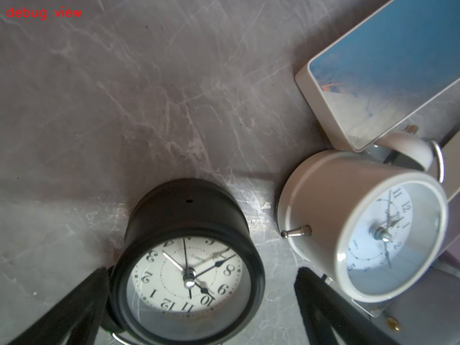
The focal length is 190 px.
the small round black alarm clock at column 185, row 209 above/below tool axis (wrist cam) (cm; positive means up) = +2.5
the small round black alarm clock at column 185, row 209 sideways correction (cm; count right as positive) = -1.1
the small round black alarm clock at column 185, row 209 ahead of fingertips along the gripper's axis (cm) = 2.0
